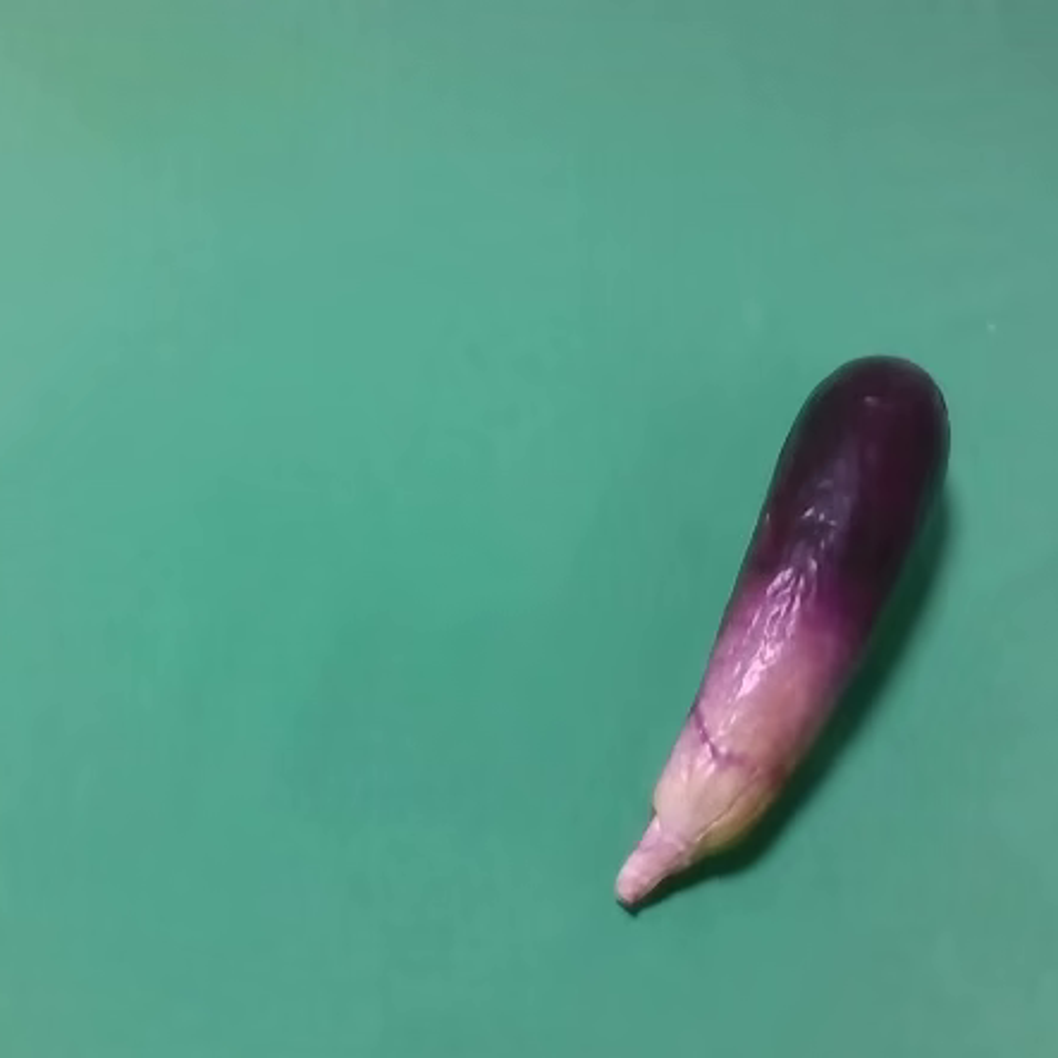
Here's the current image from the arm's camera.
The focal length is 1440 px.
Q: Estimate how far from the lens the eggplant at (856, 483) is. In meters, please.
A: about 0.369 meters
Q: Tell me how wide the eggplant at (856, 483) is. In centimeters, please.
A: about 3.4 centimeters
